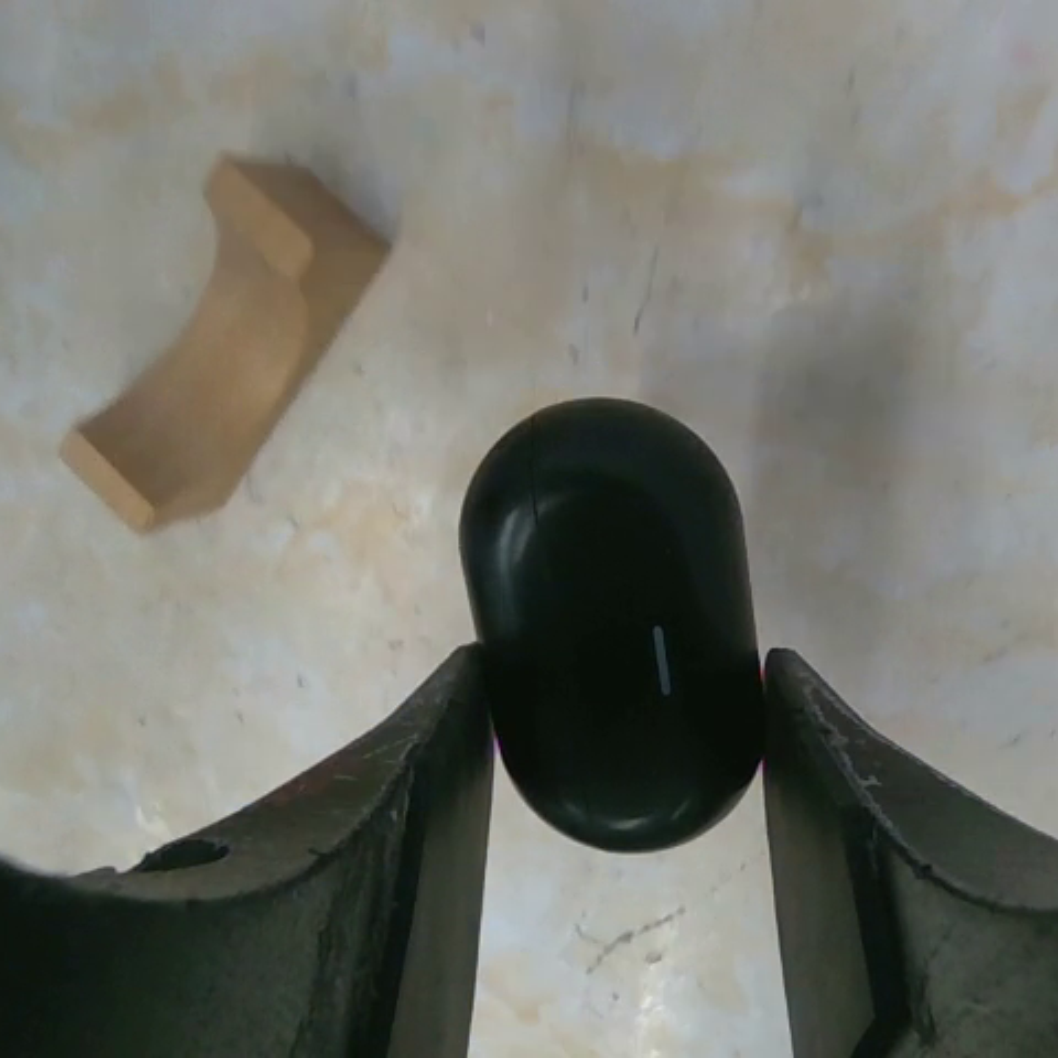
From where this photo was taken, how far away is the black oval charging case?
Answer:
12.6 centimeters
Do you know how wide the black oval charging case is?
Answer:
3.7 centimeters
how long the black oval charging case is?
Answer:
6.5 centimeters
